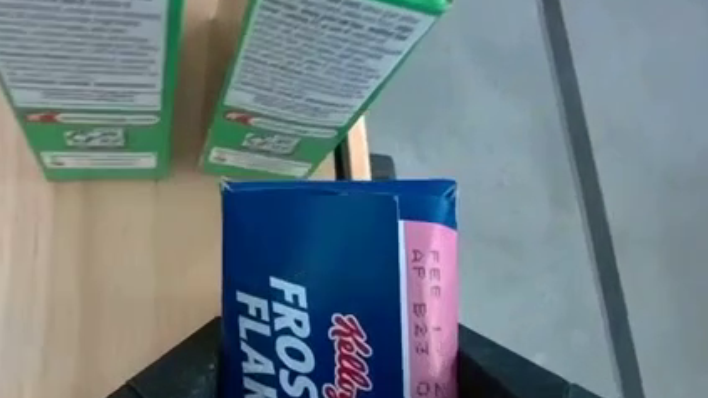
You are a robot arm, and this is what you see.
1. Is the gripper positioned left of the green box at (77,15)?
no
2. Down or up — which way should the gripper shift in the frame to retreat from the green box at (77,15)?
down
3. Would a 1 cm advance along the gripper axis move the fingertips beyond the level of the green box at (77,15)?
no
